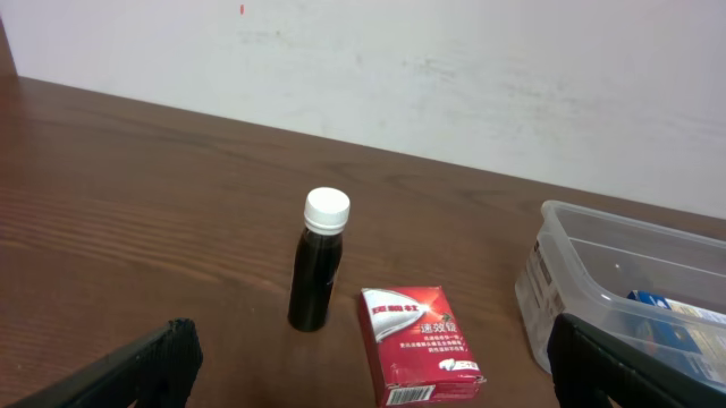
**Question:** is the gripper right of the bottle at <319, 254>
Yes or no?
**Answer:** yes

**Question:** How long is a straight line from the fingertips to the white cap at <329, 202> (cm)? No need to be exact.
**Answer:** About 15 cm from the white cap at <329, 202>.

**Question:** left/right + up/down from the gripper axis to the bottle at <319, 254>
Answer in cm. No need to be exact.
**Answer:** Aligning the claw with the bottle at <319, 254> in the gripper's frame takes 3 cm to the left and 7 cm down.

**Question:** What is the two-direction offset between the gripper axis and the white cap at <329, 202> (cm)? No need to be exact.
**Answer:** Go 2 cm to the left and 3 cm down.

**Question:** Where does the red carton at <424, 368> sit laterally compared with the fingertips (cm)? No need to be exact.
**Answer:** Probably 4 cm to the right.

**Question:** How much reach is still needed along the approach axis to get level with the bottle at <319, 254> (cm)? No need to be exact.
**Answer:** The bottle at <319, 254> is 14 cm ahead.

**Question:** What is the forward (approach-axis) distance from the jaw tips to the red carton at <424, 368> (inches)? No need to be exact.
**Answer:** 4 in.

